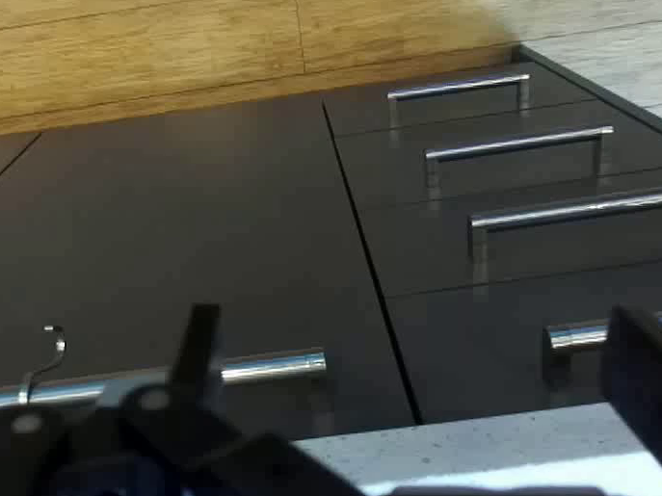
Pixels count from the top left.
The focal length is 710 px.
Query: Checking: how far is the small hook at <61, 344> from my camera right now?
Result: about 46.9cm
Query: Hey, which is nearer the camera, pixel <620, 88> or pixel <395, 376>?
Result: pixel <395, 376>
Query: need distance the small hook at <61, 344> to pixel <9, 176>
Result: about 46.1cm
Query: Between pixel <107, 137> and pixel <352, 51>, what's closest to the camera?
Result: pixel <107, 137>
